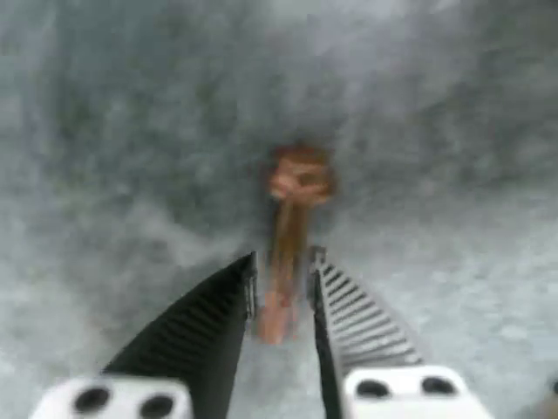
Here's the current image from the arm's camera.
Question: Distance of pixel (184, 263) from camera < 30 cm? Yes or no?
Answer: yes

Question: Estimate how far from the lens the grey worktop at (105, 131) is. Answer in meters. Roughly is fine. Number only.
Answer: 0.11

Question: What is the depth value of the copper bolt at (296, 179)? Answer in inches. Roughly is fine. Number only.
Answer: 5

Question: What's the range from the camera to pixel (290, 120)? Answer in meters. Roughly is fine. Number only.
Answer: 0.11

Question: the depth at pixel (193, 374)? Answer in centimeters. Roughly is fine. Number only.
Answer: 8

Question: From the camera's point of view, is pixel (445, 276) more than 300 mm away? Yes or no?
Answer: no

